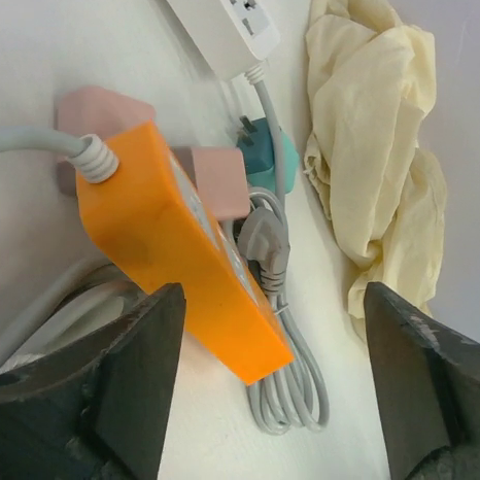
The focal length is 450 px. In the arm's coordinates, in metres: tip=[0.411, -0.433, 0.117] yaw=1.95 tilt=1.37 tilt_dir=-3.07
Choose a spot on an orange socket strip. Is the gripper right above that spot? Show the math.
Orange socket strip: at (152, 228)
Where the gripper would land: (87, 316)
Gap right in the picture ~ -0.026 m (measured parallel to the ground, though from here the point appears right of the landing spot)
Gap up in the picture ~ 0.021 m
Picture right, in the arm's axes = (cos(yaw), sin(yaw)) = (cos(1.95), sin(1.95)) = (-0.370, 0.929)
Picture up, in the arm's axes = (-sin(yaw), cos(yaw)) = (-0.929, -0.370)
Move = gap right * picture right + gap up * picture up = -0.026 * (-0.370, 0.929) + 0.021 * (-0.929, -0.370) = (-0.010, -0.032) m
New position = tip + move = (0.411, -0.433) + (-0.010, -0.032) = (0.401, -0.465) m
Distance to move = sqrt((-0.010)**2 + (-0.032)**2) = 0.034 m
Lined up (within 0.02 m)? 0.034 >= 0.02, so no
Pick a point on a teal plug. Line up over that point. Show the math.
Teal plug: at (255, 140)
Where the gripper would land: (87, 316)
Gap right in the picture ~ 0.100 m
Gap up in the picture ~ 0.134 m
Picture right, in the arm's axes = (cos(yaw), sin(yaw)) = (cos(1.95), sin(1.95)) = (-0.370, 0.929)
Picture up, in the arm's axes = (-sin(yaw), cos(yaw)) = (-0.929, -0.370)
Move = gap right * picture right + gap up * picture up = 0.100 * (-0.370, 0.929) + 0.134 * (-0.929, -0.370) = (-0.161, 0.043) m
New position = tip + move = (0.411, -0.433) + (-0.161, 0.043) = (0.250, -0.390) m
Distance to move = sqrt((-0.161)**2 + 0.043**2) = 0.167 m
Lined up to begin with (within 0.02 m)? 0.167 >= 0.02, so no
